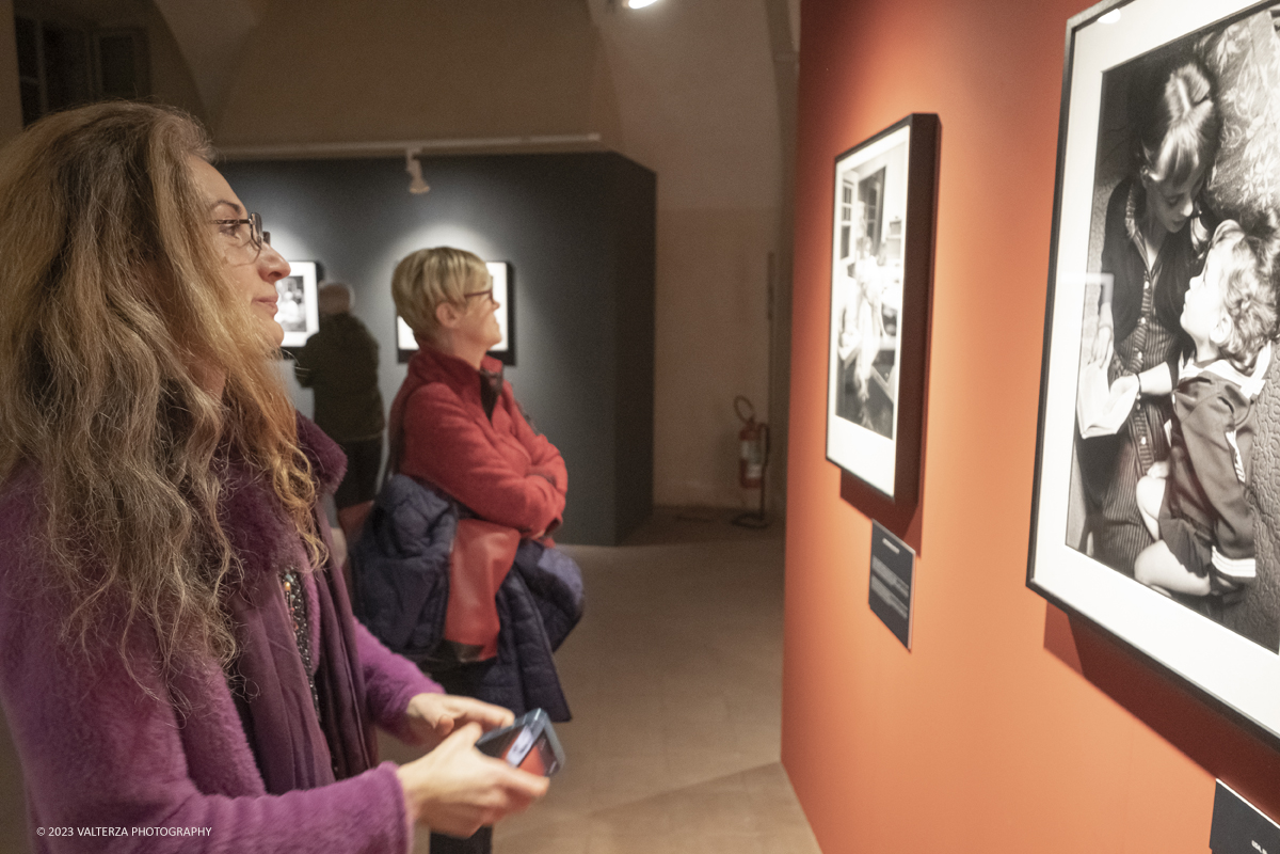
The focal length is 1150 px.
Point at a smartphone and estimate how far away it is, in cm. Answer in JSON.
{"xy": [526, 744], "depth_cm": 135.5}
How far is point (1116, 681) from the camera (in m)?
1.266
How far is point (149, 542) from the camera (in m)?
1.131
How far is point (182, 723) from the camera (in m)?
1.150
